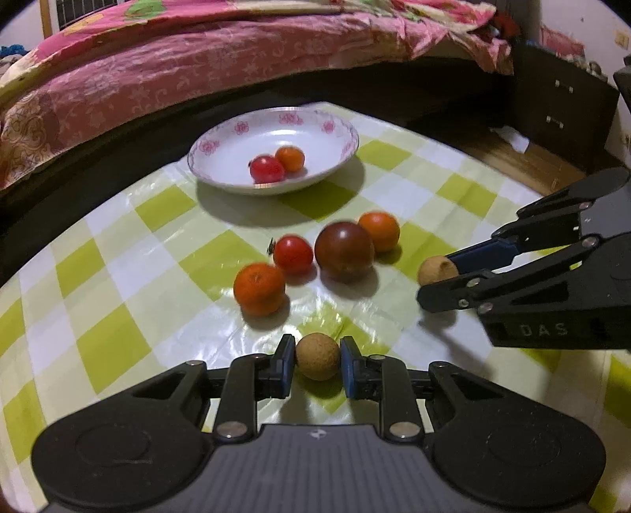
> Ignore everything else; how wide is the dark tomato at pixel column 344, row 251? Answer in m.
0.040 m
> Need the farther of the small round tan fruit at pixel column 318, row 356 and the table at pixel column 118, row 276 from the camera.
the table
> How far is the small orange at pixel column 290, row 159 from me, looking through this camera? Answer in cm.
27.7 cm
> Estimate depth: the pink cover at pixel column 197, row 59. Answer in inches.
11.0 in
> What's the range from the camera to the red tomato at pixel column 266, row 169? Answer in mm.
263 mm
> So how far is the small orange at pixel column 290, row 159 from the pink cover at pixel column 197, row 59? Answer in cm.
20.5 cm
